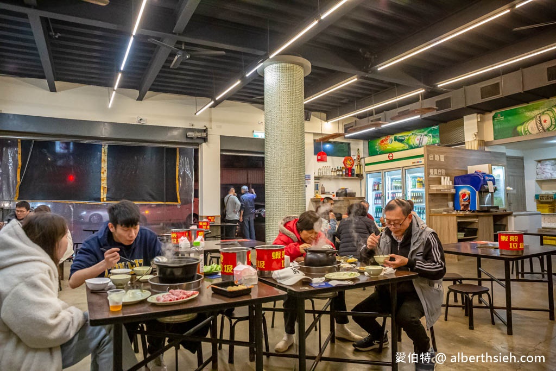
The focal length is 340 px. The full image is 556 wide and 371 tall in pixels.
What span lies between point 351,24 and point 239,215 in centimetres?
593

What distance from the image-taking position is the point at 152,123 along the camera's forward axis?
9289mm

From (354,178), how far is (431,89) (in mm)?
4618

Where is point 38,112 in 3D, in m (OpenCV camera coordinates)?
(-5.69, -1.74, 8.16)

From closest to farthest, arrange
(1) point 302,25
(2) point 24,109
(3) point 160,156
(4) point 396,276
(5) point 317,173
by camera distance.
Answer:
1. (4) point 396,276
2. (1) point 302,25
3. (2) point 24,109
4. (3) point 160,156
5. (5) point 317,173

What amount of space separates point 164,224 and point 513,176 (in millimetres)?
10074

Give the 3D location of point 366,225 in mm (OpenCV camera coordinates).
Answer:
(1227, 559, 4781)

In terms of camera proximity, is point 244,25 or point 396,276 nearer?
point 396,276

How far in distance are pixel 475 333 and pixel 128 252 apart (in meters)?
3.39

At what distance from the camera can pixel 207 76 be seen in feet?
27.0

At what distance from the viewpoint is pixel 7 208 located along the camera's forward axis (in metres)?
8.16

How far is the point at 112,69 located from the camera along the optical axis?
7.70 meters

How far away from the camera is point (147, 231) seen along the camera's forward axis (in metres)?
2.77

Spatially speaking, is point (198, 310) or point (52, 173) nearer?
point (198, 310)

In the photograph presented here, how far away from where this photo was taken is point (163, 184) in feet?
31.9

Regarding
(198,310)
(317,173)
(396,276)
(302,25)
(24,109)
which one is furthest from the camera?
(317,173)

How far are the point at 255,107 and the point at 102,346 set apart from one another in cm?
927

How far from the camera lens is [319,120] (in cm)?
1168

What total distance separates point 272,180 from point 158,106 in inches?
191

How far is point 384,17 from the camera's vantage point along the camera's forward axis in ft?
19.2

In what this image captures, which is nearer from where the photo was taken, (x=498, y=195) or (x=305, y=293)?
(x=305, y=293)

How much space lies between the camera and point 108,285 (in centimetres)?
205

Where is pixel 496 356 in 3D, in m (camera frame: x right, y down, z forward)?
(1.87, 1.46, 2.94)
